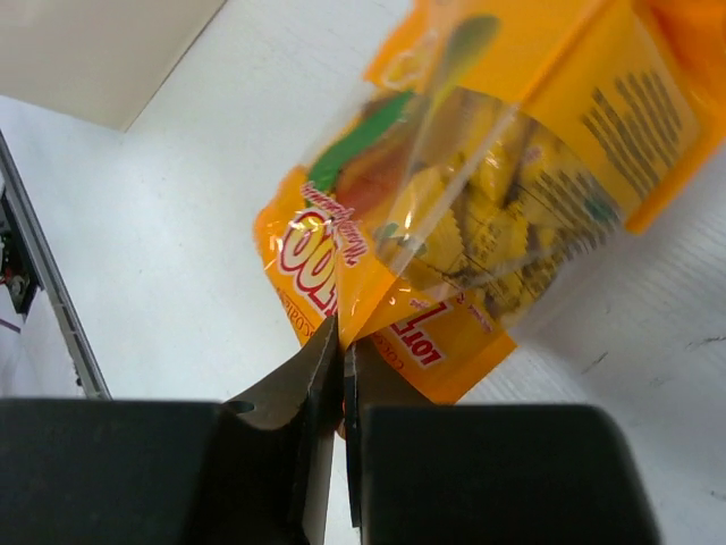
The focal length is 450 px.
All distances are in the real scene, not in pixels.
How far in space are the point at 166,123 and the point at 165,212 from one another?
85 millimetres

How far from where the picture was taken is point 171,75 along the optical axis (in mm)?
413

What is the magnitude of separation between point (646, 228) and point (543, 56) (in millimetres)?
109

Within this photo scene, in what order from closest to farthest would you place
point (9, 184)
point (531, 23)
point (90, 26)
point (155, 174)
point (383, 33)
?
point (531, 23), point (383, 33), point (90, 26), point (155, 174), point (9, 184)

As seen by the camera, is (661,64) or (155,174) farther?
(155,174)

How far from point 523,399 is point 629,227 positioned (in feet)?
0.300

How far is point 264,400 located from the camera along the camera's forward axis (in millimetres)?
80

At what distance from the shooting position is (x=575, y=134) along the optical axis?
0.390 ft

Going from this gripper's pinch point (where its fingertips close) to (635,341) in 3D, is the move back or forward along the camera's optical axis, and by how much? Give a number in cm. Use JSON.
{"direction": "forward", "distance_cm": 3.8}

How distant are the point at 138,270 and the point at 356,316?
15.31 inches

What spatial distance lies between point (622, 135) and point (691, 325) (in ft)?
0.313

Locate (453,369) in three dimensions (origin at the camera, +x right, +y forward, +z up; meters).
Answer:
(0.029, 0.142, -0.029)

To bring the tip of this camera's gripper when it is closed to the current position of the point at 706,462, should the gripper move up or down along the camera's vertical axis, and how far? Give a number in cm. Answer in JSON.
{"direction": "down", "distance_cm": 5.5}

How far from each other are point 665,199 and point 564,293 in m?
0.056

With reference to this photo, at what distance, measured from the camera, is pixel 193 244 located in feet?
1.253

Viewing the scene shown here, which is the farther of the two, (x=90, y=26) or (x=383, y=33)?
(x=90, y=26)

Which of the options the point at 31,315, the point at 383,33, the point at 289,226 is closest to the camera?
the point at 289,226

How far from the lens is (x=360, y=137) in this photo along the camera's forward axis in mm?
183

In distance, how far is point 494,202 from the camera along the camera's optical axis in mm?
122

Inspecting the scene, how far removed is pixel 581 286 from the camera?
0.655 ft

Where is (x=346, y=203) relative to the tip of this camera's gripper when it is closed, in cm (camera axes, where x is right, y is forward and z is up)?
(0.0, 1.5, 4.4)

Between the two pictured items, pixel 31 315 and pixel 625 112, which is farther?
pixel 31 315

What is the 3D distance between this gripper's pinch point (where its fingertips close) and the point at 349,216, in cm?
4.0

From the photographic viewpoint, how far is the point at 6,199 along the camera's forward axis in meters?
0.681

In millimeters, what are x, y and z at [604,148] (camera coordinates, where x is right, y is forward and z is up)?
(69, 126, 37)

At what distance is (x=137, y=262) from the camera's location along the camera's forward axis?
0.440 metres

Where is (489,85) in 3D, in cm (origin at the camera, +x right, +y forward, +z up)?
(3.5, 12.1, 5.3)
